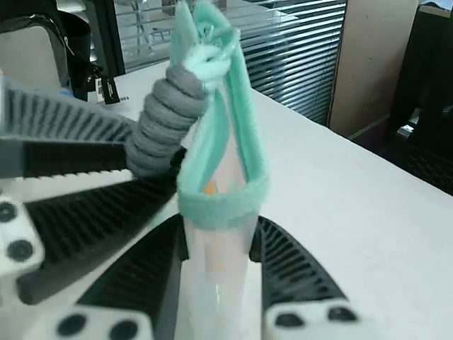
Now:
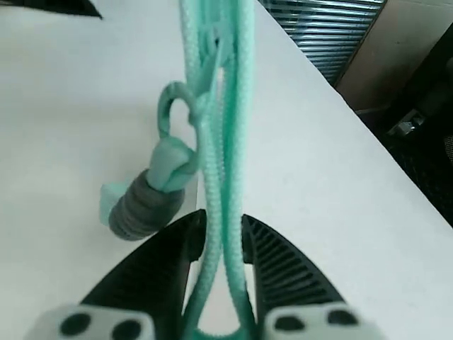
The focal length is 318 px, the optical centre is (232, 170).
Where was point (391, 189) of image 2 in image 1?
[412, 205]
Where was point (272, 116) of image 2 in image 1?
[278, 176]
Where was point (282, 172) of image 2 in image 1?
[301, 222]
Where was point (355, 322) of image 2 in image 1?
on the gripper
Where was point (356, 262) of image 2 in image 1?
[400, 285]
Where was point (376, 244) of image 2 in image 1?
[415, 261]
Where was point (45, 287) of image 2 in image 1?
out of view
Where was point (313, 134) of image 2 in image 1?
[320, 179]
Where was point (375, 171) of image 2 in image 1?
[390, 193]
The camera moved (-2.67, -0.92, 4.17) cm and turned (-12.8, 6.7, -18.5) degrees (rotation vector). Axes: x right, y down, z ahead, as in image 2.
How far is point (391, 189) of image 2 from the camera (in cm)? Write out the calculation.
In image 1: (412, 205)
Lens distortion: small
With the camera's turn undone = (412, 205) rotated by (12.8, -6.7, 18.5) degrees = (356, 181)
Shift in x = 356 − 391 = -35 px
Pixels from centre = 356 − 232 = 124 px
Depth = (focal length × move right − pixels from centre × move ahead) / shift = (318 × (-2.67) − 124 × 4.17) / (-35) = (-849.06 − 517.08) / (-35) = -1366.14 / (-35) = 39.0 cm
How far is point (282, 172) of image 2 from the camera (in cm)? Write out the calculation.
In image 1: (301, 222)
Lens distortion: small
With the camera's turn undone = (301, 222) rotated by (12.8, -6.7, 18.5) degrees = (254, 164)
Shift in x = 254 − 282 = -28 px
Pixels from centre = 254 − 232 = 22 px
Depth = (focal length × move right − pixels from centre × move ahead) / shift = (318 × (-2.67) − 22 × 4.17) / (-28) = (-849.06 − 91.74) / (-28) = -940.8 / (-28) = 33.6 cm
